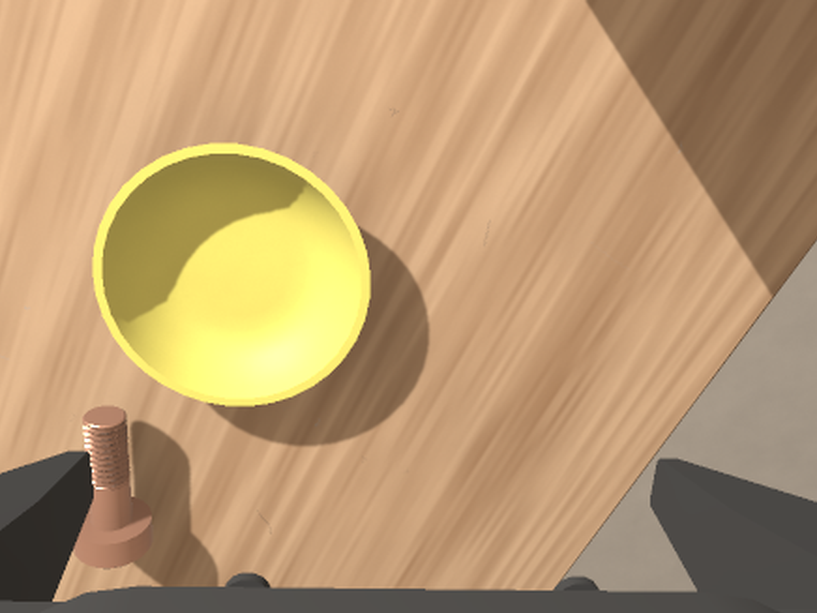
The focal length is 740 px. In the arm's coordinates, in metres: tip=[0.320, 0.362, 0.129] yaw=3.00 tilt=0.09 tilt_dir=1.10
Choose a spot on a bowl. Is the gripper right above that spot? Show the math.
Bowl: pixel (231, 274)
Going straight down, the gripper lands at: (362, 263)
Error right in the image ≈ -0.045 m
Error up in the image ≈ -0.010 m
Image right, in the arm's axes = (cos(yaw), sin(yaw)) = (cos(3.00), sin(3.00)) = (-0.990, 0.141)
Image up, in the arm's axes = (-sin(yaw), cos(yaw)) = (-0.141, -0.990)
Move = error right × image right + error up × image up = -0.045 × (-0.990, 0.141) + (-0.010) × (-0.141, -0.990) = (0.046, 0.004) m
Goal = tip + move = (0.320, 0.362) + (0.046, 0.004) = (0.366, 0.366) m
Distance to move = √(0.046² + 0.004²) = 0.046 m
Lined up (within 0.02 m)? 0.046 ≥ 0.02, so no
